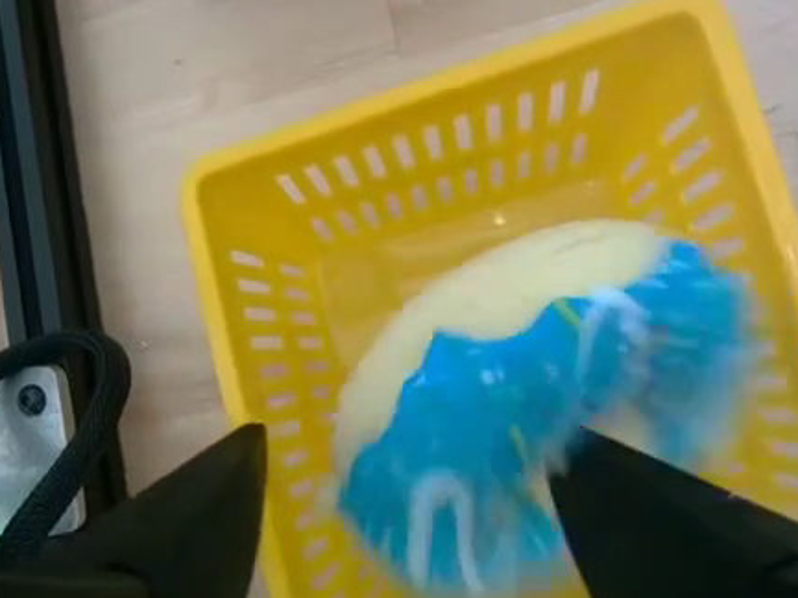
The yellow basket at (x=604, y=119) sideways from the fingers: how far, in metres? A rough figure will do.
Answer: right: 0.05 metres
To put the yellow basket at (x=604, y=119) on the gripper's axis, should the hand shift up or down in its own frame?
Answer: up
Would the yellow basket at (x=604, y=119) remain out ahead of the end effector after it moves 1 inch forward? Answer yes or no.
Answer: yes
